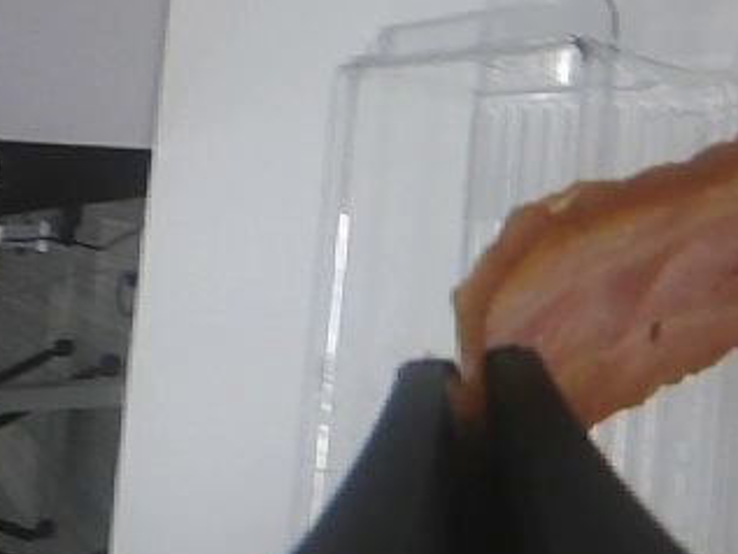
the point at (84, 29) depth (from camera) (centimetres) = 65.7
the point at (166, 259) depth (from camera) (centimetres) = 65.1
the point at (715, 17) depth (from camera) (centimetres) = 28.3
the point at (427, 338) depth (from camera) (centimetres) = 40.1
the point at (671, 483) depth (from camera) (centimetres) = 29.6
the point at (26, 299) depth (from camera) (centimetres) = 440.6
